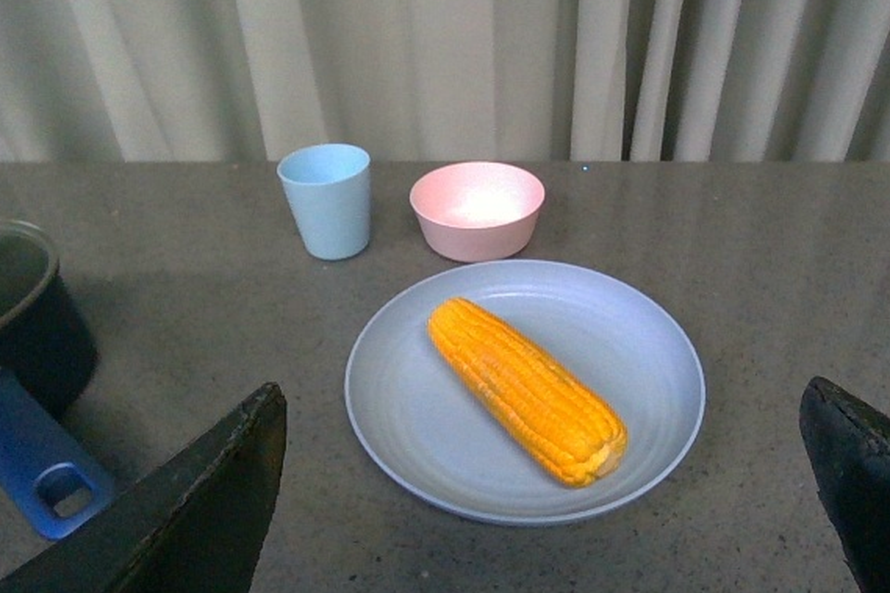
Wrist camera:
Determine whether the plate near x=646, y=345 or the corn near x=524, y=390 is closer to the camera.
Pretty sure it's the corn.
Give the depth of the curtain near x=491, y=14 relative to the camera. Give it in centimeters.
Estimated at 59.9 cm.
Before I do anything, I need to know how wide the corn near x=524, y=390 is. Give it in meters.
Around 0.048 m across.
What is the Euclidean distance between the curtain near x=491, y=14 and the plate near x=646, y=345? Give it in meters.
Estimated: 0.357 m.
